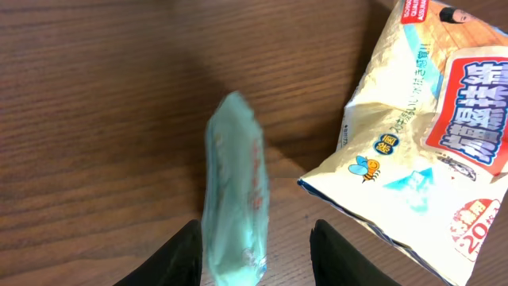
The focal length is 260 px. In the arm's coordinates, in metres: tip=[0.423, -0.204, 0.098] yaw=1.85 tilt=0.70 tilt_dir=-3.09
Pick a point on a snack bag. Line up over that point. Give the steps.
Snack bag: at (428, 135)
Spot straight below the gripper: (228, 217)
Gap right in the image ≈ 0.125 m
Gap up in the image ≈ 0.055 m
Image right, in the arm's axes = (cos(yaw), sin(yaw)) = (cos(1.85), sin(1.85)) = (-0.276, 0.961)
Image up, in the arm's axes = (-sin(yaw), cos(yaw)) = (-0.961, -0.276)
Move = gap right × image right + gap up × image up = 0.125 × (-0.276, 0.961) + 0.055 × (-0.961, -0.276) = (-0.087, 0.105) m
Goal = tip + move = (0.423, -0.204) + (-0.087, 0.105) = (0.336, -0.099) m
Length of the move = √((-0.087)² + 0.105²) = 0.136 m
Lined up before the move (within 0.02 m)? 0.136 ≥ 0.02, so no
